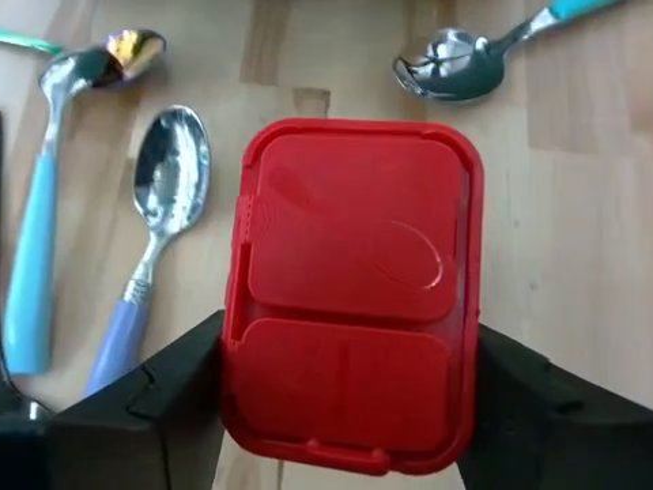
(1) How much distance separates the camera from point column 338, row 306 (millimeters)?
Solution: About 79 mm.
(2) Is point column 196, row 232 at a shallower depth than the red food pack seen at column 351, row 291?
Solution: Nope.
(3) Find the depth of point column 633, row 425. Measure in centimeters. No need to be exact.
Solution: About 5 cm.
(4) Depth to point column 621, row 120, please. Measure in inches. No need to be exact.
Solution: About 8 in.
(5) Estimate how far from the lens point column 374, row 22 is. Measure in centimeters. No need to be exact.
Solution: About 21 cm.
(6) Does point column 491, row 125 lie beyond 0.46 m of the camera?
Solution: Nope.
